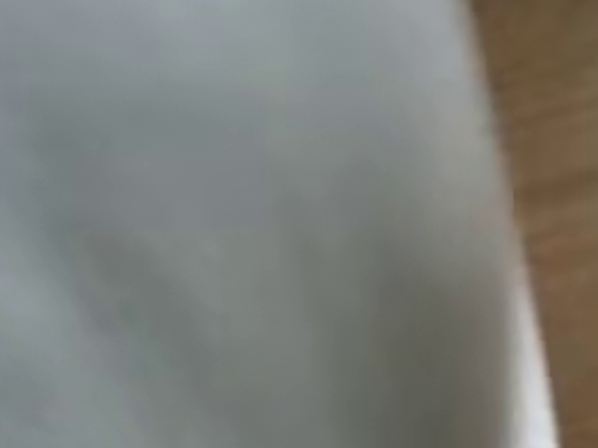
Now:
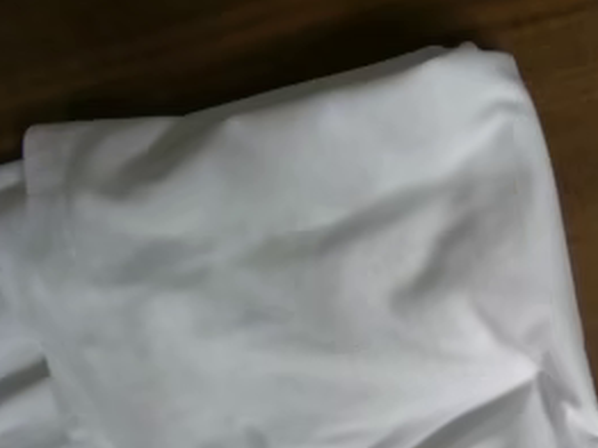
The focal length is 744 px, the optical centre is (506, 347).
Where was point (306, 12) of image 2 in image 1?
out of view
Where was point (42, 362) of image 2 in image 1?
out of view
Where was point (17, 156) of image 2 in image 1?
out of view
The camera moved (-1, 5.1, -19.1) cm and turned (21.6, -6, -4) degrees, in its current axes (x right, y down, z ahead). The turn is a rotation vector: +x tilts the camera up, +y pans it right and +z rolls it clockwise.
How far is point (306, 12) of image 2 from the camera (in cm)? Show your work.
Match in image 1: out of view, so can't triangulate
Estimated depth ≈ 24.4 cm
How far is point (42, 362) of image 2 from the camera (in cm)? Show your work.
Match in image 1: out of view, so can't triangulate
Estimated depth ≈ 29.2 cm
